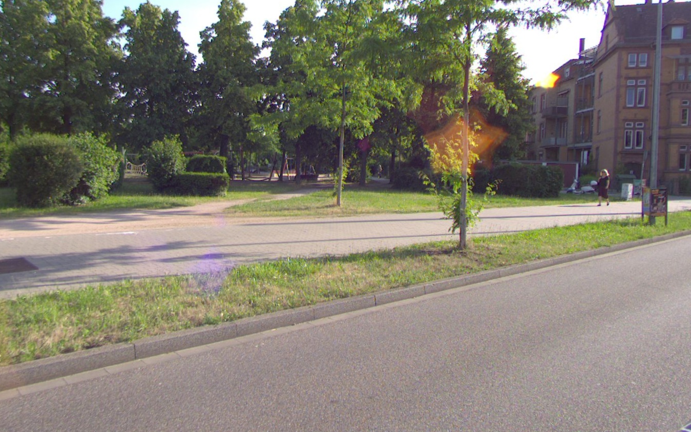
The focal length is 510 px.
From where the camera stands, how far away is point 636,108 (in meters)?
48.4

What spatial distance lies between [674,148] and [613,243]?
41272 mm

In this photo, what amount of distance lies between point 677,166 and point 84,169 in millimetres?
47895

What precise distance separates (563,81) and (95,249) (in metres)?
70.0

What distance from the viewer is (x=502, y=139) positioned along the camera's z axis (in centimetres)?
3652

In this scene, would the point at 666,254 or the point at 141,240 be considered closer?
the point at 141,240

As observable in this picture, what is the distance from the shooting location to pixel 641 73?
47992 mm

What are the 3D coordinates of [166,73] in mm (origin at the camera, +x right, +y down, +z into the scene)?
(-10554, -8079, 28498)

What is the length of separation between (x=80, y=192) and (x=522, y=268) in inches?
545

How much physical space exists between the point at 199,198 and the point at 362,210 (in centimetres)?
639

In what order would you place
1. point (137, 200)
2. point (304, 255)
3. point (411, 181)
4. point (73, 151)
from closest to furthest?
point (304, 255) < point (73, 151) < point (137, 200) < point (411, 181)

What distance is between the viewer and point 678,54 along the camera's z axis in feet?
153

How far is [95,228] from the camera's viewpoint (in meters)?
9.88

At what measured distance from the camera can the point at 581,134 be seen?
212ft

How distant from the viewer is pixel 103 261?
22.6 feet

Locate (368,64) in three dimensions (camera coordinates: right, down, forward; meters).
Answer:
(0.35, -2.26, 7.84)

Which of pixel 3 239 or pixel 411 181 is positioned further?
pixel 411 181

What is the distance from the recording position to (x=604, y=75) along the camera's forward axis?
54999 millimetres

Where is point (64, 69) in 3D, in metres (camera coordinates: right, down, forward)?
(-15.89, -7.92, 26.80)

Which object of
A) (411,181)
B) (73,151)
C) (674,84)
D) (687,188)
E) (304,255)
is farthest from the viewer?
(674,84)

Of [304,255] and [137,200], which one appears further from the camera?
[137,200]

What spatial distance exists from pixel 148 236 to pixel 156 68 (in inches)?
859

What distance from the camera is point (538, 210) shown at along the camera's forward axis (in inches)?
774
